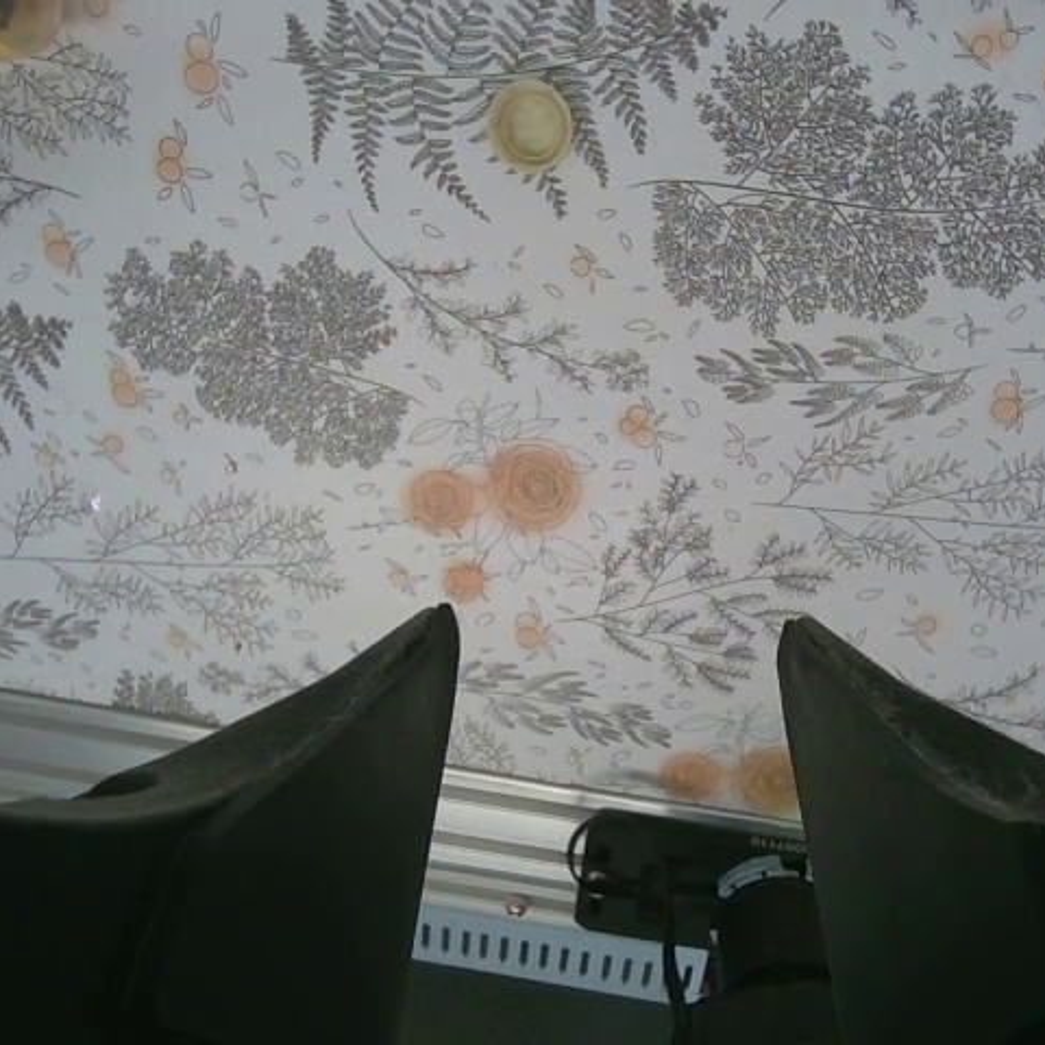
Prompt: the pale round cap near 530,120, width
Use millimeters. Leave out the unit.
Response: 32

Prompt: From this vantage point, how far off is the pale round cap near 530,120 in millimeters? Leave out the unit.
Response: 312

